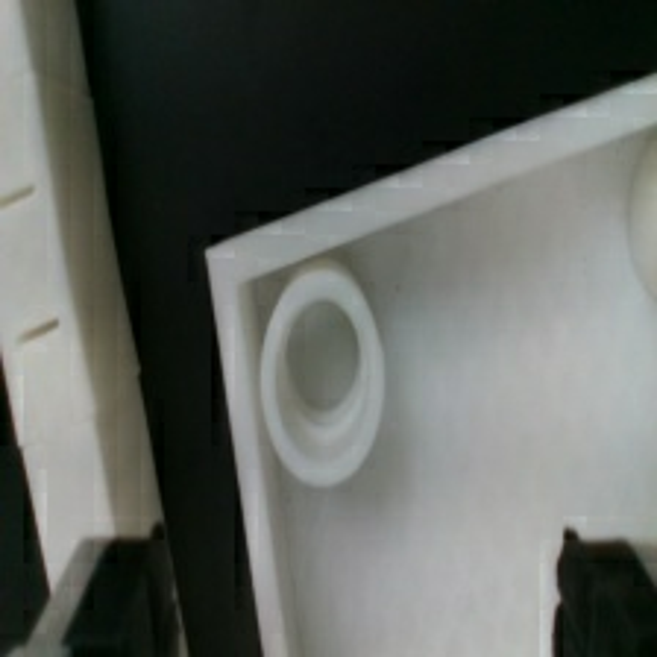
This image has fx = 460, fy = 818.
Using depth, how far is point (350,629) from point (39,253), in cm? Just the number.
11.1
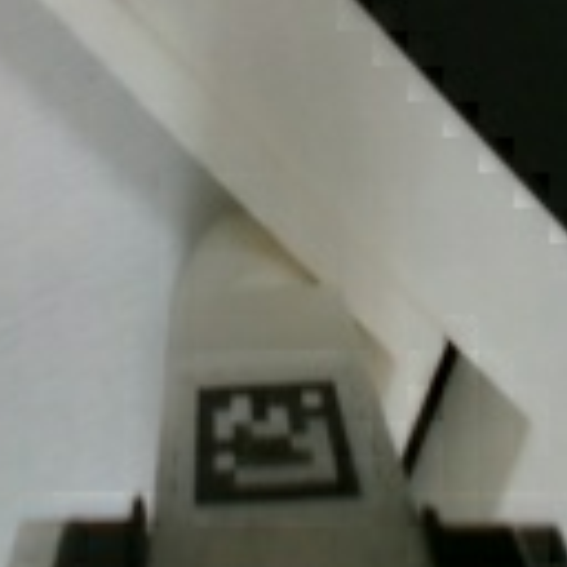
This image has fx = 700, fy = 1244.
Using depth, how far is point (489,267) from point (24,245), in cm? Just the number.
9.4
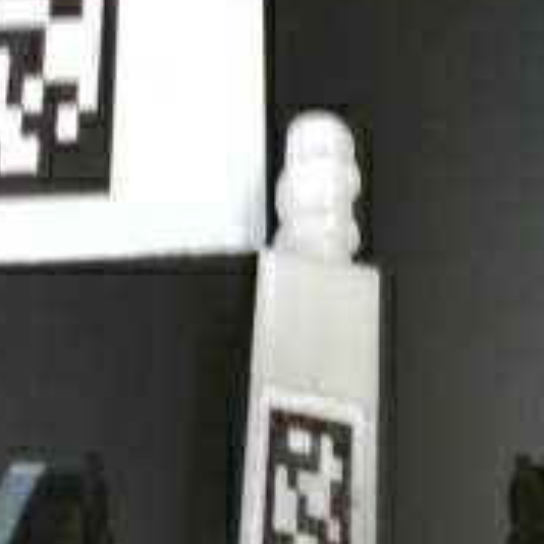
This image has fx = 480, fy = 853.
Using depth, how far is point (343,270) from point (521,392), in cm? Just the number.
6.5
